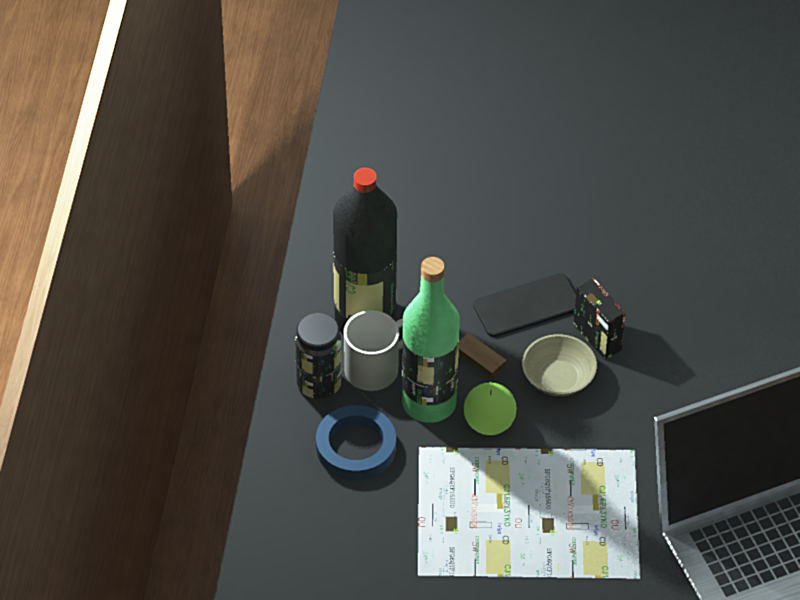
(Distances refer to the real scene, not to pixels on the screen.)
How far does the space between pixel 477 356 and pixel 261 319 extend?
1.055 m

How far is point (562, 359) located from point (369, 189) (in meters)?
0.406

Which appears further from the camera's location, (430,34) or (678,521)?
(430,34)

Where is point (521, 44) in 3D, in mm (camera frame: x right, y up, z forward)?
(186, 391, 4750)

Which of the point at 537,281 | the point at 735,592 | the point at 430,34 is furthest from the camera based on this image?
the point at 430,34

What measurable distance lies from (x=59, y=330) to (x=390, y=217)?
496 millimetres

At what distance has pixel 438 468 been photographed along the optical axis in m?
4.260

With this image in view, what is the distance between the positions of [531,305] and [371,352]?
280 millimetres

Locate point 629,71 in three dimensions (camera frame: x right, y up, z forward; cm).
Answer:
(34.9, 34.8, 471.7)

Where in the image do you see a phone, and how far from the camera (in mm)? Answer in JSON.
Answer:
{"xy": [526, 305], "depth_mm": 4426}

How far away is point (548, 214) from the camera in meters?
4.541

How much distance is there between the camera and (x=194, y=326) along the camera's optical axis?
5.220 metres

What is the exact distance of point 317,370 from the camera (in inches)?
168.24

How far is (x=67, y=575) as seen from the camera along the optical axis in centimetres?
428.4

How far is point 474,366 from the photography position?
4368 mm

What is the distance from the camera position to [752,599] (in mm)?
4119

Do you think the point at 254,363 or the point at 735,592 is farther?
the point at 254,363

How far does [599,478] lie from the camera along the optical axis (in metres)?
4.252
